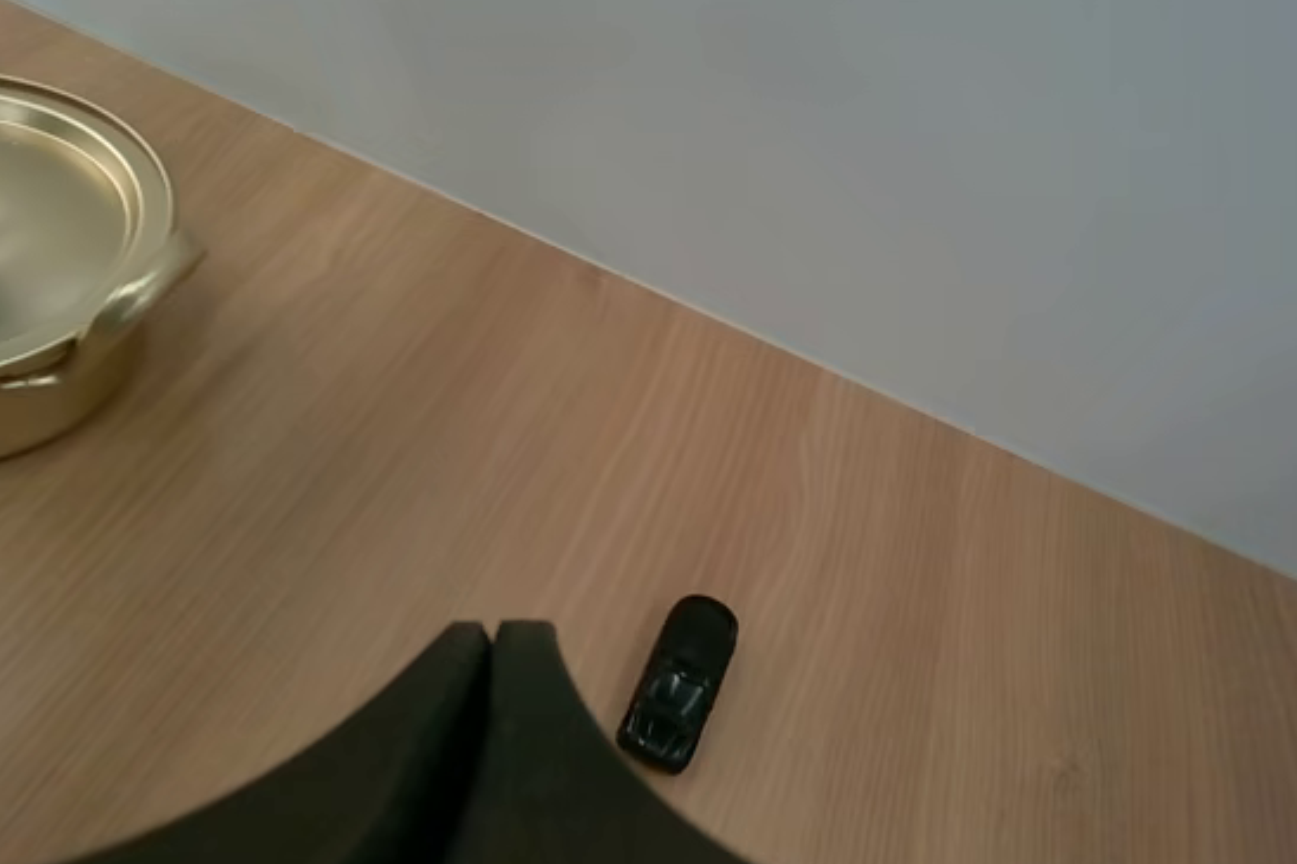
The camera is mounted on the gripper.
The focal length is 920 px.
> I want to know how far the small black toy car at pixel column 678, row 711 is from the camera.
32.2cm.
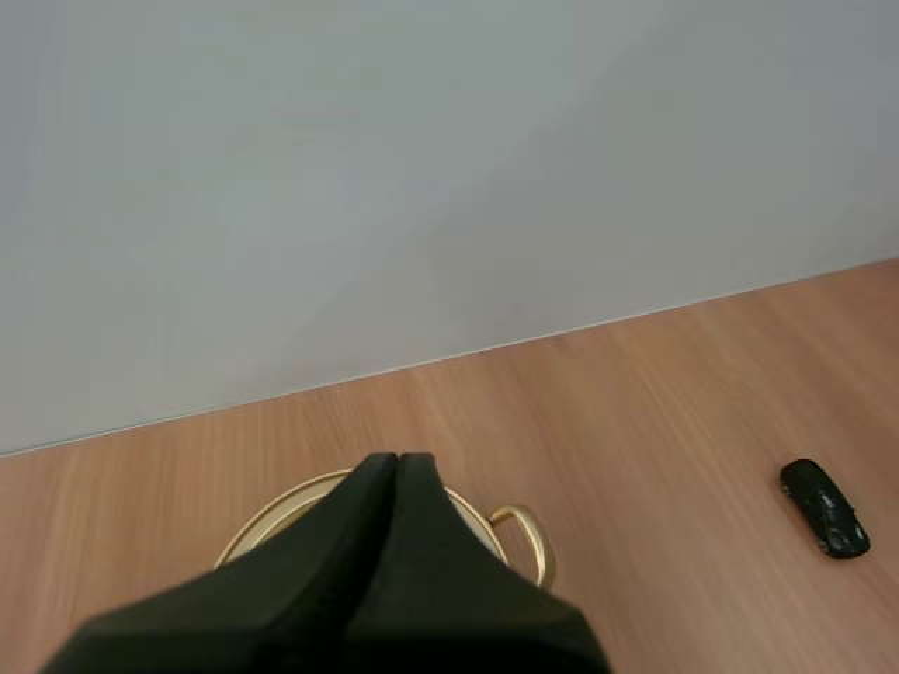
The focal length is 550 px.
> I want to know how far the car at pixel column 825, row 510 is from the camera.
36.1cm.
